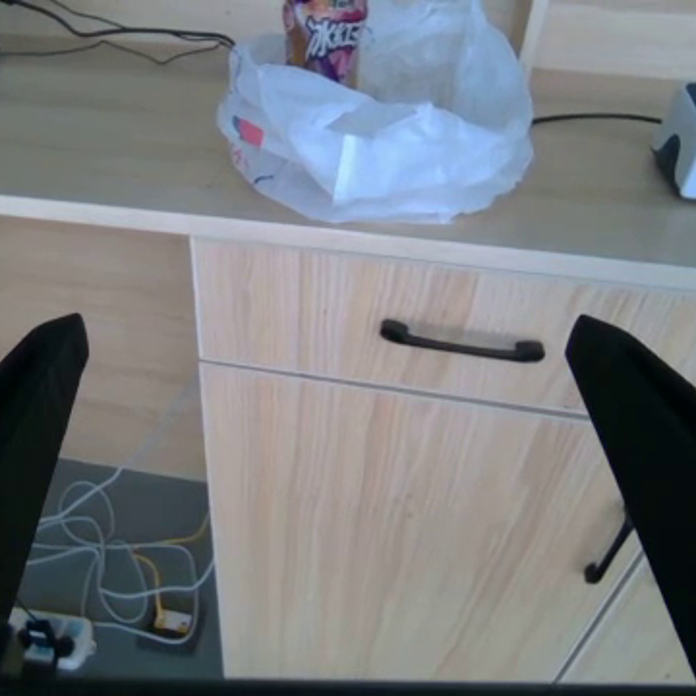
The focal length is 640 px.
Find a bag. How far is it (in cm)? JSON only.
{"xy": [405, 151], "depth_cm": 37.0}
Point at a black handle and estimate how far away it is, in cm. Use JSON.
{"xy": [395, 331], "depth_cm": 46.4}
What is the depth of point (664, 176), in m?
0.509
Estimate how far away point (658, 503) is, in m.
0.102
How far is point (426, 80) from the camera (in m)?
0.550
